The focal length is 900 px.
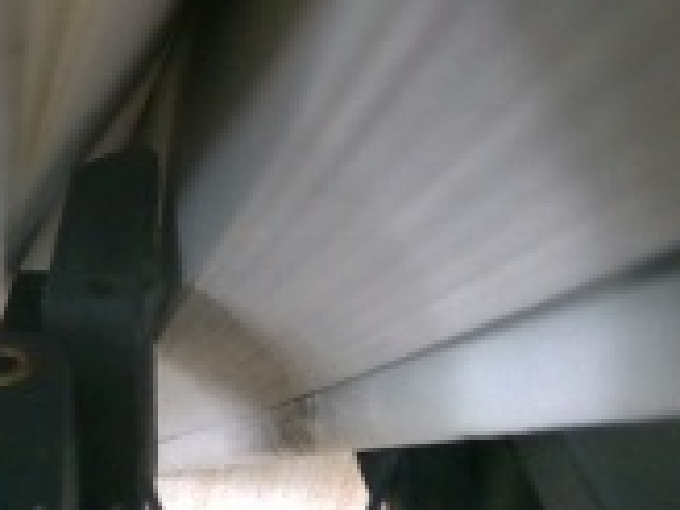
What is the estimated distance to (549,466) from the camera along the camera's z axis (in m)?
0.071

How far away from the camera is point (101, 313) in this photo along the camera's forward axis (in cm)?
7.7

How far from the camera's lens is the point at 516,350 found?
71mm

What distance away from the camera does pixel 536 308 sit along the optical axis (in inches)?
2.67

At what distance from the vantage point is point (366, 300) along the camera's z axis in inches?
2.99

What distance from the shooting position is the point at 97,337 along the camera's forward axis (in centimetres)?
7.7

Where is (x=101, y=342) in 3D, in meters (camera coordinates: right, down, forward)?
(-0.021, 0.008, 0.077)

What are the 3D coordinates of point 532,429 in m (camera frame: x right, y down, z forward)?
(0.013, 0.012, 0.071)

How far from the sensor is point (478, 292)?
6.9cm

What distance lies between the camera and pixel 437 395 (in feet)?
0.257

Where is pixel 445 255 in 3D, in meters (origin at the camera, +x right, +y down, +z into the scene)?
(0.007, 0.000, 0.067)

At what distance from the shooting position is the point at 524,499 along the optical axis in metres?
0.078
